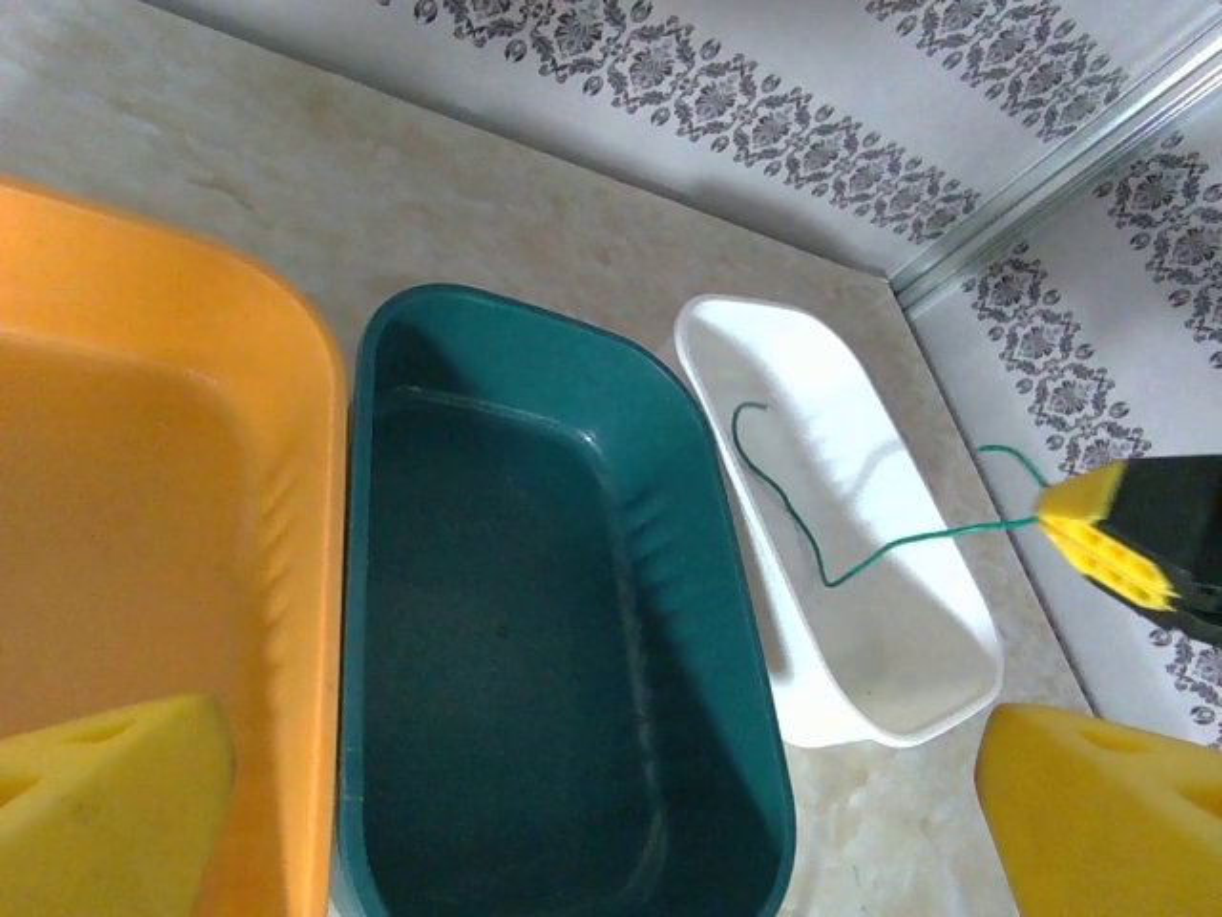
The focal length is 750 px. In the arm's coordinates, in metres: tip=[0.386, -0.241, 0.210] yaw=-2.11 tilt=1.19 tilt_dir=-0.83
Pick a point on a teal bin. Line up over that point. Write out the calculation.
Teal bin: at (499, 572)
Spot straight below the gripper: (288, 871)
Error right in the picture ≈ 0.074 m
Error up in the picture ≈ 0.128 m
Picture right, in the arm's axes = (cos(yaw), sin(yaw)) = (cos(-2.11), sin(-2.11)) = (-0.513, -0.858)
Picture up, in the arm's axes = (-sin(yaw), cos(yaw)) = (0.858, -0.513)
Move = error right · picture right + error up · picture up = 0.074 · (-0.513, -0.858) + 0.128 · (0.858, -0.513) = (0.072, -0.129) m
New position = tip + move = (0.386, -0.241) + (0.072, -0.129) = (0.458, -0.370) m
Length of the move = √(0.072² + (-0.129)²) = 0.148 m
Lined up already (within 0.02 m)? 0.148 ≥ 0.02, so no
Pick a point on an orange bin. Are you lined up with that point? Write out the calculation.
Orange bin: at (153, 499)
Spot straight below the gripper: (288, 871)
Error right in the picture ≈ -0.060 m
Error up in the picture ≈ 0.116 m
Picture right, in the arm's axes = (cos(yaw), sin(yaw)) = (cos(-2.11), sin(-2.11)) = (-0.513, -0.858)
Picture up, in the arm's axes = (-sin(yaw), cos(yaw)) = (0.858, -0.513)
Move = error right · picture right + error up · picture up = -0.060 · (-0.513, -0.858) + 0.116 · (0.858, -0.513) = (0.130, -0.008) m
New position = tip + move = (0.386, -0.241) + (0.130, -0.008) = (0.516, -0.249) m
Length of the move = √(0.130² + (-0.008)²) = 0.130 m
Lined up (within 0.02 m)? 0.130 ≥ 0.02, so no
